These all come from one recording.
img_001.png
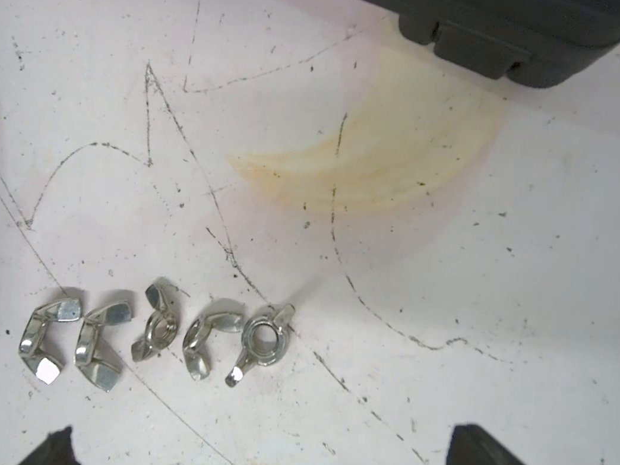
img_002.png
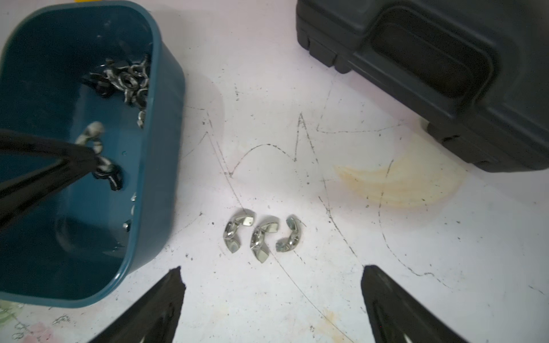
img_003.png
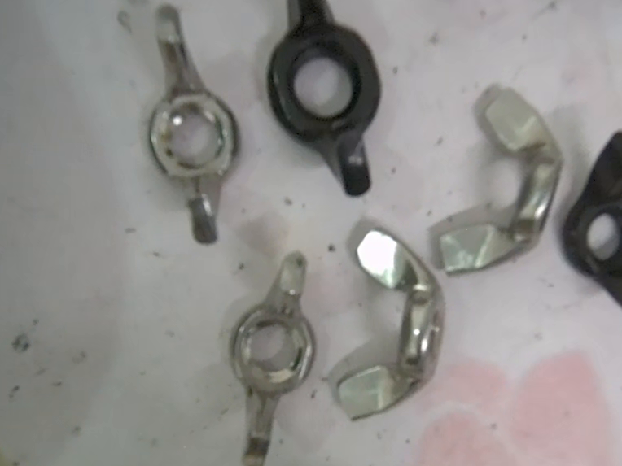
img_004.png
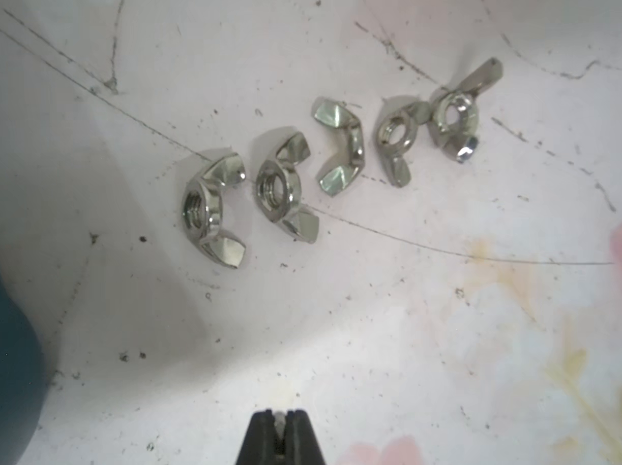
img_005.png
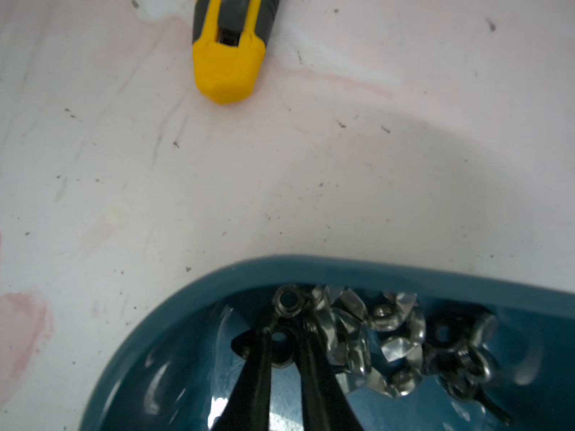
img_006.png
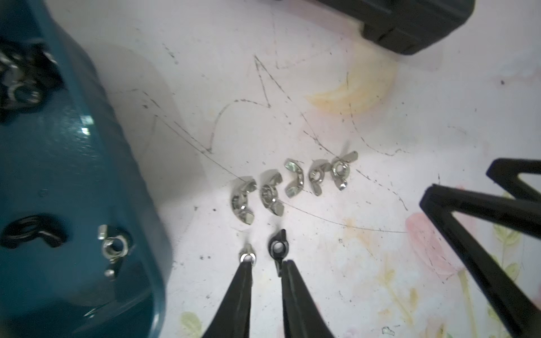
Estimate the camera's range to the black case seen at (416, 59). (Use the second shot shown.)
Maybe 7.0 inches.
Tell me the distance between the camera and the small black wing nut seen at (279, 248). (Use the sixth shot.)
Roughly 7.5 inches.
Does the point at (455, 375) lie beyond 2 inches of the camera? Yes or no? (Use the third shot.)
Yes
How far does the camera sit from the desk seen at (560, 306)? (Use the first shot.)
That's 6.9 inches.
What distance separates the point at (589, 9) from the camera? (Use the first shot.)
The camera is 5.0 inches from the point at (589, 9).
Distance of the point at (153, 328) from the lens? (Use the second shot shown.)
It's roughly 2.9 inches from the lens.
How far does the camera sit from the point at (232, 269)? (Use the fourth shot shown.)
Depth: 5.1 inches.
